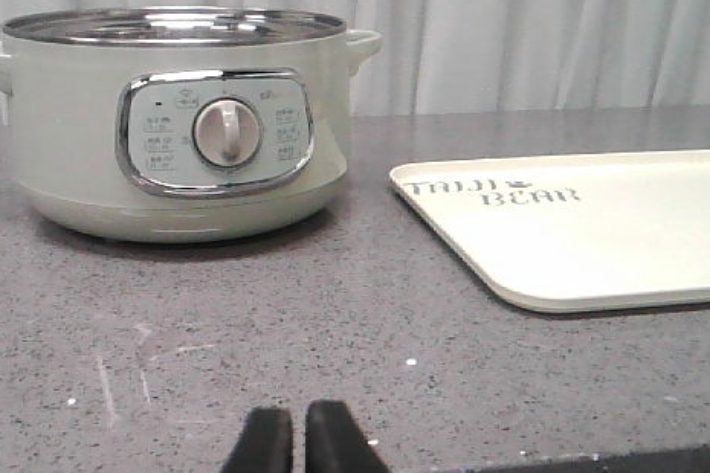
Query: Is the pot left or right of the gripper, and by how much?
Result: left: 6.9 centimeters
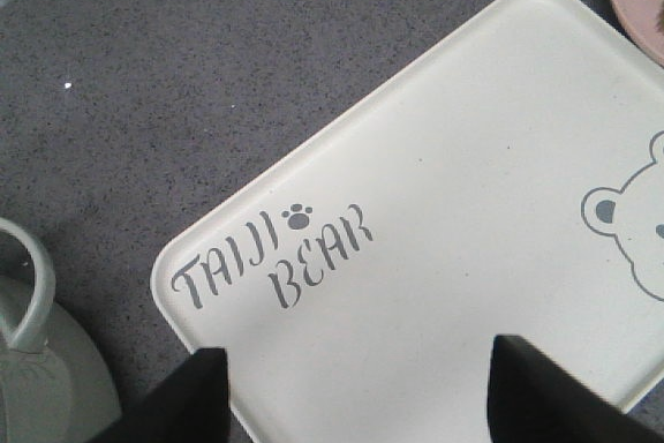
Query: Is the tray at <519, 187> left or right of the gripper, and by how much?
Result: right: 11.8 centimeters
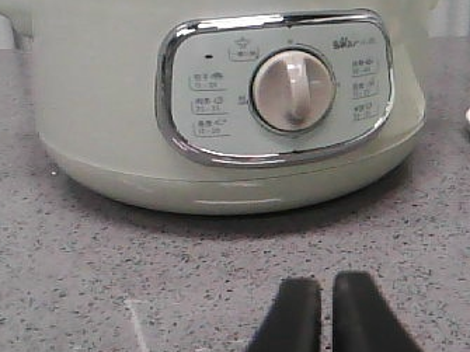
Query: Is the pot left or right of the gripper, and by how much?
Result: left: 4.1 centimeters
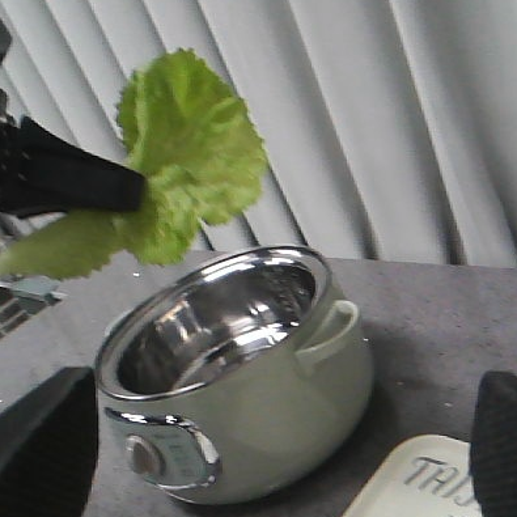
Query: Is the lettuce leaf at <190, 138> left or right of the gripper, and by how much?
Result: left: 5.8 centimeters
